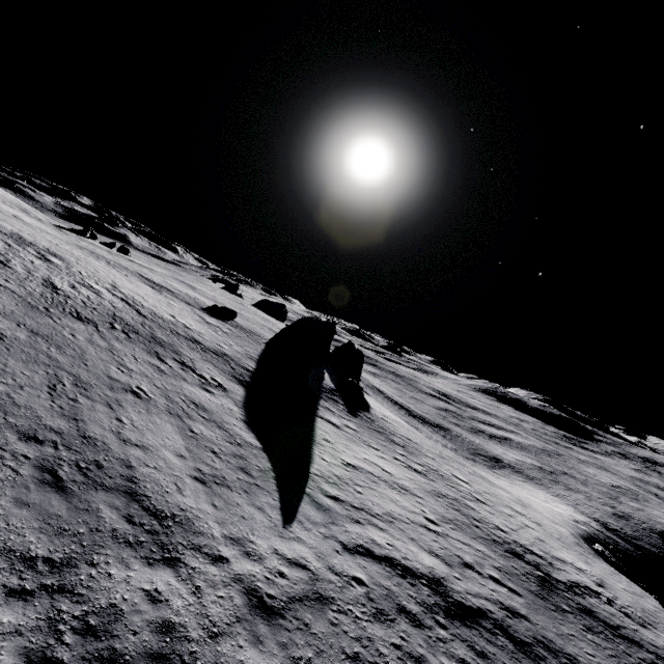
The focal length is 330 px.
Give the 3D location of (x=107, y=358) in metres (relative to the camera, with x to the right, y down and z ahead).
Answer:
(-10.01, 1.18, 14.80)

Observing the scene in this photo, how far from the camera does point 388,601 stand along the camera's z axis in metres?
10.0

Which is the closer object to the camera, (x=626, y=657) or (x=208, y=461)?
(x=208, y=461)

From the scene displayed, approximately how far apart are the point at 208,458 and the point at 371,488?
8.70m

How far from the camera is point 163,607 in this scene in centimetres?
689

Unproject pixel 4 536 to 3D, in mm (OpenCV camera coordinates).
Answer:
(-6443, 4033, 6535)

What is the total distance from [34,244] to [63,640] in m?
27.4

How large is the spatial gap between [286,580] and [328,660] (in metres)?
2.07

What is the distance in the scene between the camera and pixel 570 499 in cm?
6738

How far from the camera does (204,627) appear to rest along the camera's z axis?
691 cm

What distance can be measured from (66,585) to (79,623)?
79 centimetres

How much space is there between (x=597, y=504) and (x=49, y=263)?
9946cm

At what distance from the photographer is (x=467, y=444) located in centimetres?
7919

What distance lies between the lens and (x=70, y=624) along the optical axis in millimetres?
5902

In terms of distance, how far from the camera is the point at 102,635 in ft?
19.6

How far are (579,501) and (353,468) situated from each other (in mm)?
75986

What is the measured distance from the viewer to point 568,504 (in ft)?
207

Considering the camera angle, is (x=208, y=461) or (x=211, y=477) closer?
(x=211, y=477)

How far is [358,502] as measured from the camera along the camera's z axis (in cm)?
1502

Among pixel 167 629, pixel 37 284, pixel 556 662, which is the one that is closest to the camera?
pixel 167 629

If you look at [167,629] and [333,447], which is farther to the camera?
[333,447]

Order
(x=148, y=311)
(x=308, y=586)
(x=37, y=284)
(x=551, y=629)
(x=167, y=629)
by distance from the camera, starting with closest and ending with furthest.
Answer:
(x=167, y=629) < (x=308, y=586) < (x=551, y=629) < (x=37, y=284) < (x=148, y=311)

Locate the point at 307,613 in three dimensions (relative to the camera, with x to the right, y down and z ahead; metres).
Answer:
(-0.62, 7.12, 8.39)
